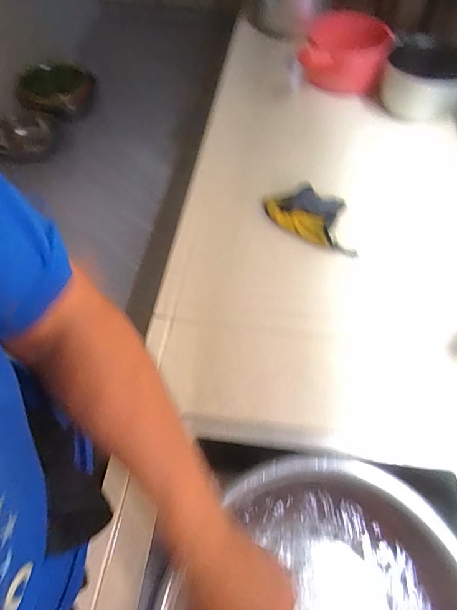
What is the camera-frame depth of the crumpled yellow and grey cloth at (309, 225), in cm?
73.0
